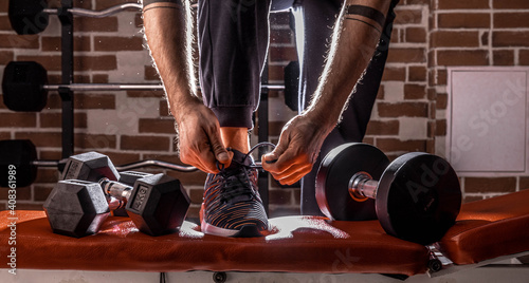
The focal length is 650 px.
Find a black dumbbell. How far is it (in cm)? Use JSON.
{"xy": [94, 203], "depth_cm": 110.2}
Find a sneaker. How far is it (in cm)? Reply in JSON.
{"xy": [234, 201], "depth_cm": 115.7}
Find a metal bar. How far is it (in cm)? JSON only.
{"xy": [121, 88], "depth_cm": 190.9}
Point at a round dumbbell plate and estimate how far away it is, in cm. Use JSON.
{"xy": [418, 197], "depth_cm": 105.4}
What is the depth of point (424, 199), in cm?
105.7
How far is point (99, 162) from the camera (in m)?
1.288
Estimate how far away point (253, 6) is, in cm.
120.2
